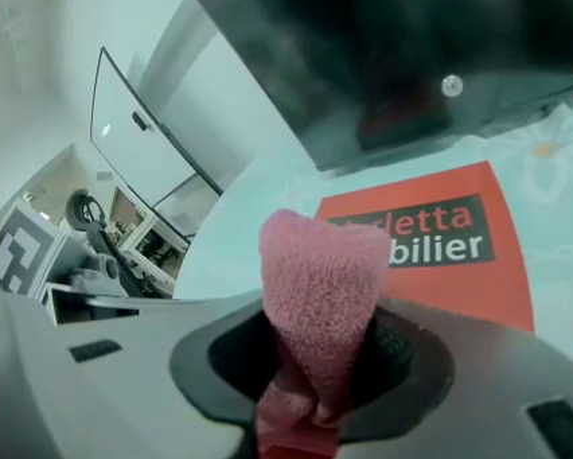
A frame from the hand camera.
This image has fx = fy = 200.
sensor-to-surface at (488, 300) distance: 7 centimeters.
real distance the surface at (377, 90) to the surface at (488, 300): 20 centimeters.
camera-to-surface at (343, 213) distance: 19 centimeters.
